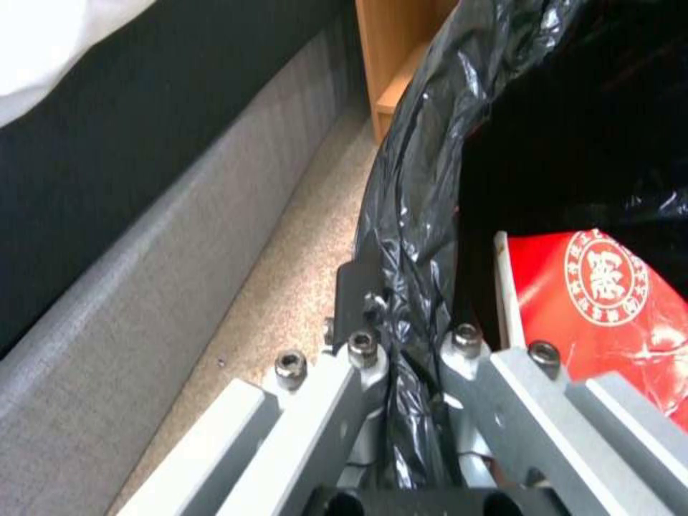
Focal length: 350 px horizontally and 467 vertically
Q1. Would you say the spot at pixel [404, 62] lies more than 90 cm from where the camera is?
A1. no

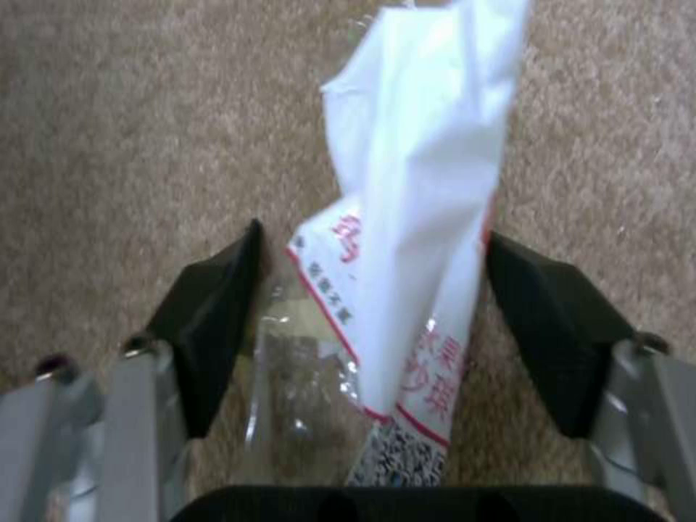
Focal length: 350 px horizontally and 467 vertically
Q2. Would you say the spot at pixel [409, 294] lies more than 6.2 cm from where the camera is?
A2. yes

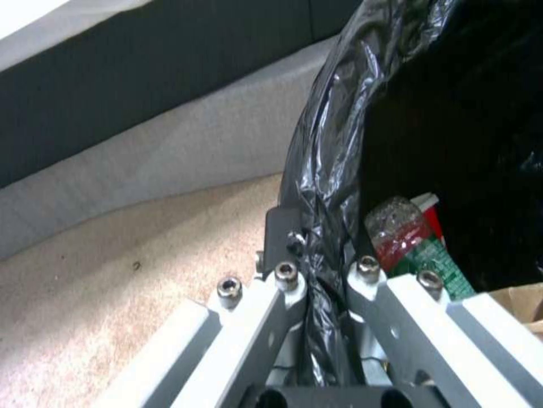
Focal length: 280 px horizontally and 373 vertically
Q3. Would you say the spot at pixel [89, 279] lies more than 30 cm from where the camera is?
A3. yes

